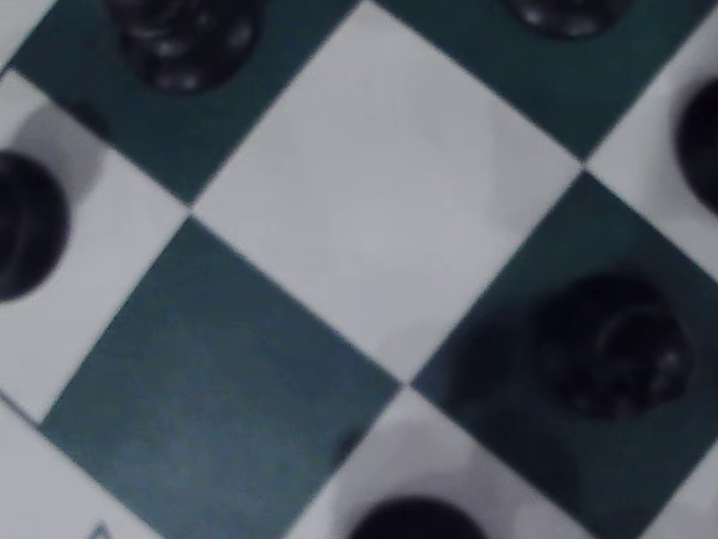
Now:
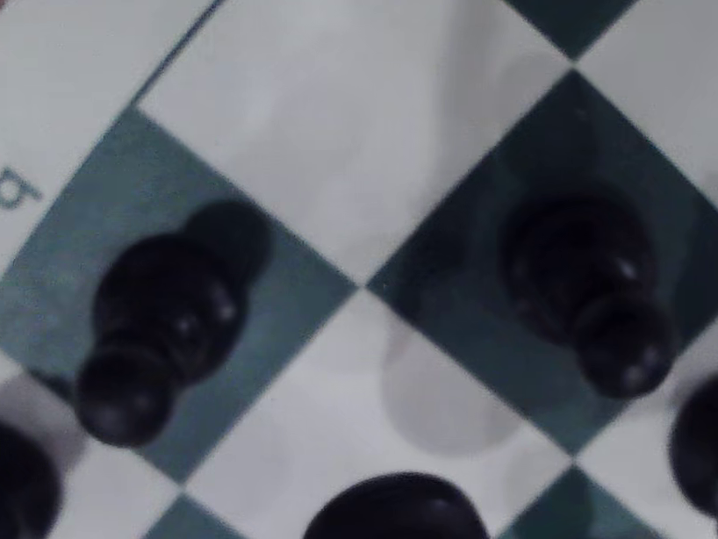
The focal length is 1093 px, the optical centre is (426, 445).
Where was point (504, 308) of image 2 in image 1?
[502, 15]
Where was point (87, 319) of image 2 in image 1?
[116, 46]
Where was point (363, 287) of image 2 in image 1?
[370, 0]
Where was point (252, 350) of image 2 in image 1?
[266, 63]
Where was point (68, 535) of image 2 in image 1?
[65, 280]
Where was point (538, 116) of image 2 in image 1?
out of view
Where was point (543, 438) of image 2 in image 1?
[554, 142]
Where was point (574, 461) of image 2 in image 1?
[588, 168]
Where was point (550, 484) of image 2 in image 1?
[566, 193]
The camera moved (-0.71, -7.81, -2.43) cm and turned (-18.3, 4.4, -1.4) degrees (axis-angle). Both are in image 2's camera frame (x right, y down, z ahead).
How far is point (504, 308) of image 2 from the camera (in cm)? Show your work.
Match in image 1: (502, 15)
Lens distortion: too large to triangulate
Depth by eye ≈ 13.2 cm
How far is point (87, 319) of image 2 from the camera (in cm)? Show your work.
Match in image 1: (116, 46)
Lens distortion: too large to triangulate
Depth by eye ≈ 13.0 cm
